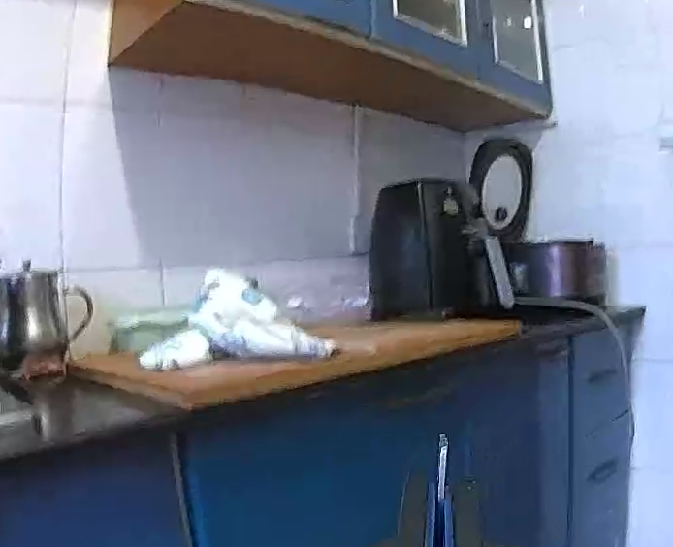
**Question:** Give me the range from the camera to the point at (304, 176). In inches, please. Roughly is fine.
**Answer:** 53 in

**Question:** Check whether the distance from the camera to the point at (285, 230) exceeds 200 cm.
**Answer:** No

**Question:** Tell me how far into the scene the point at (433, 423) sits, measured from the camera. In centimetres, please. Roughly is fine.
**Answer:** 81 cm

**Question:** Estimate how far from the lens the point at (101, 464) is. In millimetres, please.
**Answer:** 492 mm

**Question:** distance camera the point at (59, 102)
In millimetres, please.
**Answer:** 961 mm

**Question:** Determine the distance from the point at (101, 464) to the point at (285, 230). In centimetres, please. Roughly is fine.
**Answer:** 85 cm

